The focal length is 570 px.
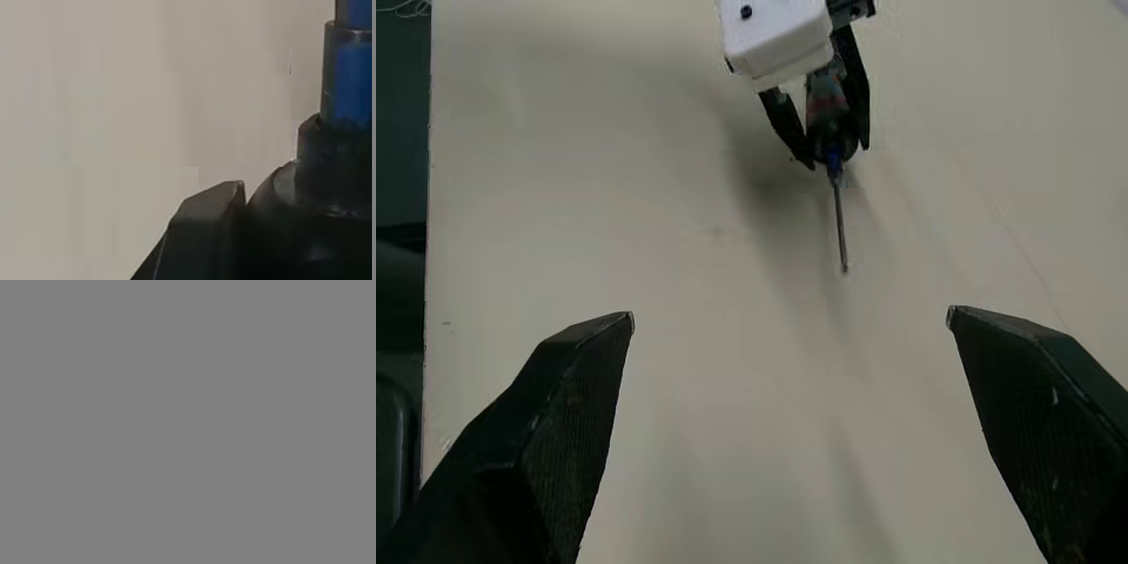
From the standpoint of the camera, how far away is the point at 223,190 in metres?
0.089

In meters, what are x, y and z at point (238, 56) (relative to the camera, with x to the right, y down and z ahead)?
(0.014, -0.022, 0.154)

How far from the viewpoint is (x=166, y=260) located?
0.072 metres

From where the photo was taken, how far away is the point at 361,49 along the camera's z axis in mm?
75

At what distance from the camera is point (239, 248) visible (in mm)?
85

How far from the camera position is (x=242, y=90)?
0.505ft

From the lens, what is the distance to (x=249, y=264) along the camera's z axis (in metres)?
0.085

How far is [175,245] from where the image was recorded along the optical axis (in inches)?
2.93

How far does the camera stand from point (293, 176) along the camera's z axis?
8.9 centimetres

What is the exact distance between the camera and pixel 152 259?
75 mm

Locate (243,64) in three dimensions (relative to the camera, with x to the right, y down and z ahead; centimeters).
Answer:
(1.6, -2.0, 15.3)

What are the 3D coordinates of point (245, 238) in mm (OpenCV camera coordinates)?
(9, 15, 86)
